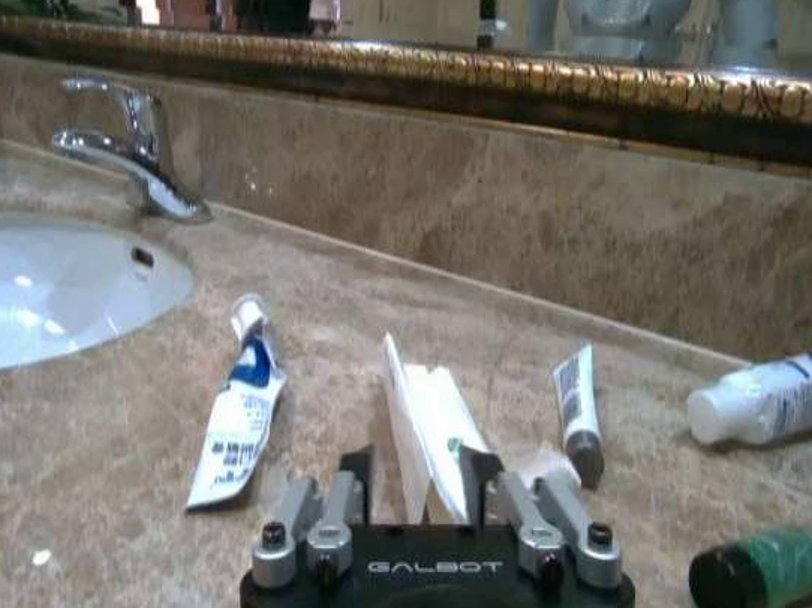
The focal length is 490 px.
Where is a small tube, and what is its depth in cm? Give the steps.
Pixel: (579, 409)
Edge pixels: (560, 418), (597, 414)
Apparent span = sqrt((597 - 560)^2 + (418 - 414)^2) = 37 px
Actual span: about 2.3 cm
Distance from the camera = focal length * actual span / apparent span = 490 * 2.3 / 37 = 30.5 cm
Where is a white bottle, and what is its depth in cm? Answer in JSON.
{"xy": [781, 394], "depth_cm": 31.5}
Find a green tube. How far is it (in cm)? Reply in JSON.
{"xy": [770, 574], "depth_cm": 21.2}
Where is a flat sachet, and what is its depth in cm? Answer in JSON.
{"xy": [241, 420], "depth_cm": 29.4}
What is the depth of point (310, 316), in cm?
43.7
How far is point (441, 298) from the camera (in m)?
0.49
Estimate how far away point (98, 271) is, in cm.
62.6
